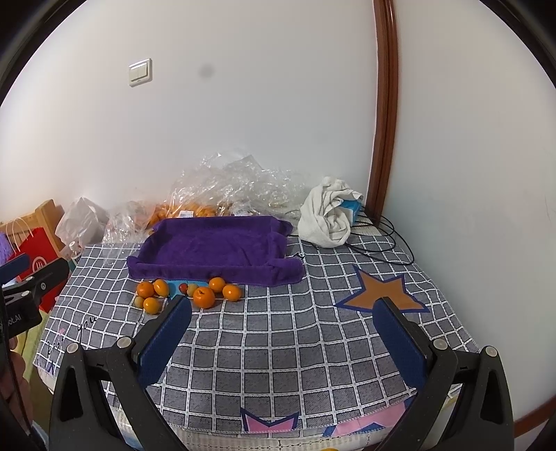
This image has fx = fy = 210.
The z-distance from the camera to the surface at (291, 314) is 36.9 cm.
Of the surface at (185, 257) and the surface at (140, 268), the one nearer the lens is the surface at (140, 268).
The z-distance from the camera to the surface at (291, 304) is 38.5 cm.
Given the surface at (106, 236) and the surface at (377, 136), the farther one from the lens is the surface at (377, 136).
The distance from the camera to the surface at (348, 381) comes out to 25.6 cm.
Measured in 3D, the distance from the surface at (140, 268) to the surface at (377, 136) is 79.9 cm.
The distance from the surface at (106, 236) to the surface at (348, 381) is 70.9 cm.
